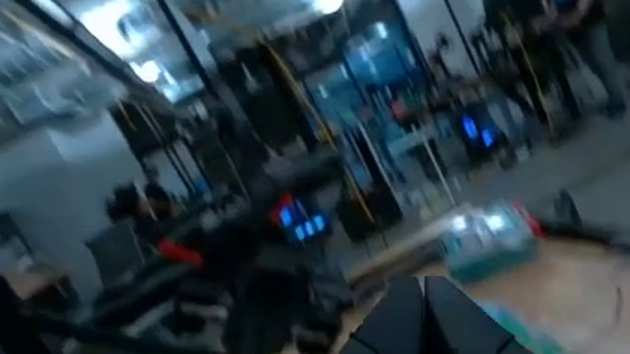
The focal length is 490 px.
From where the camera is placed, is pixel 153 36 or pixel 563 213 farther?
pixel 153 36

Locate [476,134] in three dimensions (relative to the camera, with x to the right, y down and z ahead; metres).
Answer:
(1.568, -0.414, 4.629)

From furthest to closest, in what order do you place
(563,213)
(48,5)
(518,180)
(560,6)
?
(560,6) > (518,180) > (48,5) > (563,213)

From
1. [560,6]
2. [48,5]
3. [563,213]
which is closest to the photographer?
[563,213]

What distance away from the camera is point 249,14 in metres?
4.607

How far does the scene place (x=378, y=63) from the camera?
473.1 cm

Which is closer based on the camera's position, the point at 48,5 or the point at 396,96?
the point at 48,5

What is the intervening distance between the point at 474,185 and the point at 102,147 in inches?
129.31

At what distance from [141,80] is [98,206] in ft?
3.815

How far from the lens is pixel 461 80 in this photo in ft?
15.084

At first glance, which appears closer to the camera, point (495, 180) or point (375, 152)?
point (495, 180)

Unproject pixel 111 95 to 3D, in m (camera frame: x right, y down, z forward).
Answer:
(-1.748, -0.700, 4.491)

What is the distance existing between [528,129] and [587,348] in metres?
4.554

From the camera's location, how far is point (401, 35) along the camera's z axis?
15.283ft

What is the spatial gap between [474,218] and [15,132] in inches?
181.11

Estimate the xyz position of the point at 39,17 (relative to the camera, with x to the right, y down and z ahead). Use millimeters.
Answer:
(-1540, -894, 2983)

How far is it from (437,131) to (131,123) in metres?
2.794

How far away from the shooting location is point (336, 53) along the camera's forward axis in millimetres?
4786

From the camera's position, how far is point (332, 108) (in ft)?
15.900

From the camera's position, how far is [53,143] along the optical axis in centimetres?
444.4

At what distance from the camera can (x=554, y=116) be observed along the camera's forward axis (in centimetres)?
443.0

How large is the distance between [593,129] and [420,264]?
154.54 inches

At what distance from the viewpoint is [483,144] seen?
15.206ft
